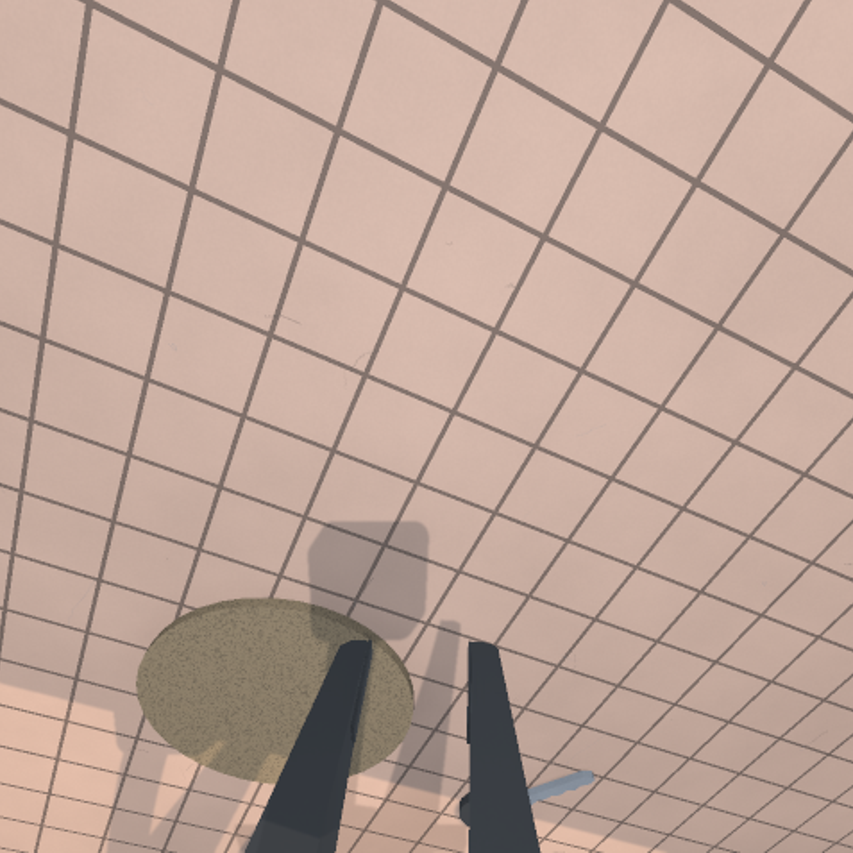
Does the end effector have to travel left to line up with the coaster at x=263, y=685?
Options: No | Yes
Yes

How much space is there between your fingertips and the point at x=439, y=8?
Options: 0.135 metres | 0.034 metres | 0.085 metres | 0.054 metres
0.135 metres

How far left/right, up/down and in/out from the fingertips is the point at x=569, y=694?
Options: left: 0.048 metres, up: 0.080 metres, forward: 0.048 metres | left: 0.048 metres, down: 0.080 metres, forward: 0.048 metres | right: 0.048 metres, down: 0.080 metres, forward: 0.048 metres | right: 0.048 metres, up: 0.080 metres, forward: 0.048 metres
right: 0.048 metres, down: 0.080 metres, forward: 0.048 metres

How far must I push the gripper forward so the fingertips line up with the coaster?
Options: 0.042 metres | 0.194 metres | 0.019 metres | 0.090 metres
0.042 metres

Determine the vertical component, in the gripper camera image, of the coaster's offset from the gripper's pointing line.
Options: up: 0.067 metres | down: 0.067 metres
down: 0.067 metres

